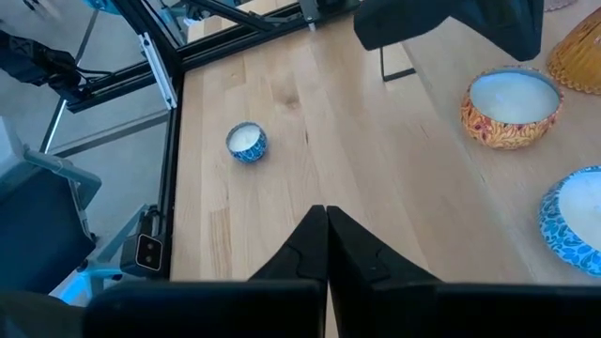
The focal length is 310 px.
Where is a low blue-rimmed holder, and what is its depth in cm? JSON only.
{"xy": [247, 137], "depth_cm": 47.3}
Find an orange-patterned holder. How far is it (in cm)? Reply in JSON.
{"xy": [512, 103], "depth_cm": 21.9}
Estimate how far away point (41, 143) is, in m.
2.201
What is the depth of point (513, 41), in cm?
20.8
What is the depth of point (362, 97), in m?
0.495
